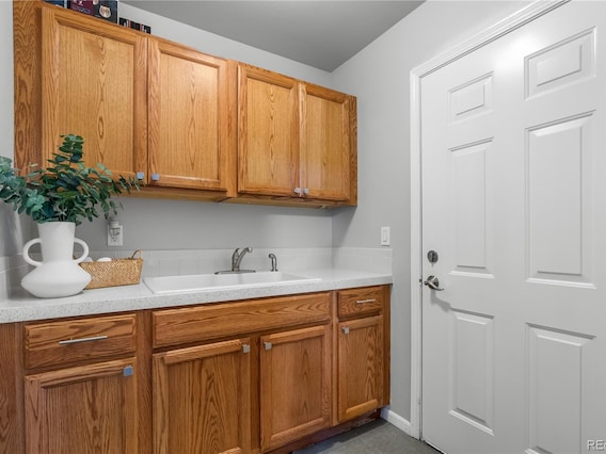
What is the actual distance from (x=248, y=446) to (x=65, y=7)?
84.1 inches

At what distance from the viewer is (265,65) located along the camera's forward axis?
2.41 meters

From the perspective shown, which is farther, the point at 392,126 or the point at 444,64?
the point at 392,126

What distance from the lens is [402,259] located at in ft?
6.52

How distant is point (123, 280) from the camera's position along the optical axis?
1633 millimetres

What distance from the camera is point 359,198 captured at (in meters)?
2.35

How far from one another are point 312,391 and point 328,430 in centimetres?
30

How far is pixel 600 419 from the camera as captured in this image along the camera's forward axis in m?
1.16

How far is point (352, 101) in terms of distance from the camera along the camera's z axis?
236 centimetres

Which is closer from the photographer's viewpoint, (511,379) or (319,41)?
(511,379)

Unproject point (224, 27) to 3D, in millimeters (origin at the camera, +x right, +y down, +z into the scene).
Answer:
(-488, -1253, 2128)

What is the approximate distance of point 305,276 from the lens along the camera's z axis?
2.06 m

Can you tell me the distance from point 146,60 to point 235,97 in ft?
1.50

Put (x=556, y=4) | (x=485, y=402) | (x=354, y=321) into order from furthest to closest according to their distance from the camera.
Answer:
(x=354, y=321)
(x=485, y=402)
(x=556, y=4)

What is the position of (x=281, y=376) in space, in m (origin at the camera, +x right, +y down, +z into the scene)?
(-0.11, 0.74, 1.67)

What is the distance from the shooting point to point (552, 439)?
1291 mm

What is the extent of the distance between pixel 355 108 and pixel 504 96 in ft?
3.54

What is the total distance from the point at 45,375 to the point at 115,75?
4.26 feet

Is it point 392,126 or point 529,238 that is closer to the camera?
point 529,238

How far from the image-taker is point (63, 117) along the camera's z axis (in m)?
1.50

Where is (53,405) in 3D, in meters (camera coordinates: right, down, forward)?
(-0.88, 0.64, 1.23)

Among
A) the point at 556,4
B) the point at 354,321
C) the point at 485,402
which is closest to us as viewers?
the point at 556,4

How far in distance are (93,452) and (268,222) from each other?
150 centimetres
